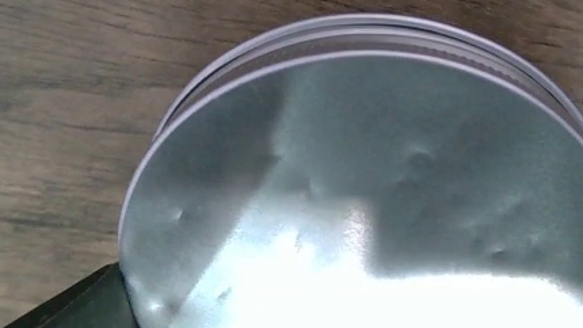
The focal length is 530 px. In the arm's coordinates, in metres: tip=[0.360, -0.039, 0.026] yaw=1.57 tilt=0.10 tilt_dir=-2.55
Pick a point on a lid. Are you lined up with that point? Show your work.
Lid: pixel (378, 175)
Where the gripper would land: (373, 291)
Error right in the picture: about 0.002 m
Error up in the picture: about 0.029 m
Picture right, in the arm's axes = (cos(yaw), sin(yaw)) = (cos(1.57), sin(1.57)) = (0.001, 1.000)
Picture up, in the arm's axes = (-sin(yaw), cos(yaw)) = (-1.000, 0.001)
Move = error right * picture right + error up * picture up = 0.002 * (0.001, 1.000) + 0.029 * (-1.000, 0.001) = (-0.029, 0.002) m
New position = tip + move = (0.360, -0.039) + (-0.029, 0.002) = (0.331, -0.037) m
Length of the move = sqrt((-0.029)^2 + 0.002^2) = 0.029 m
Lined up (within 0.02 m)? 0.029 >= 0.02, so no
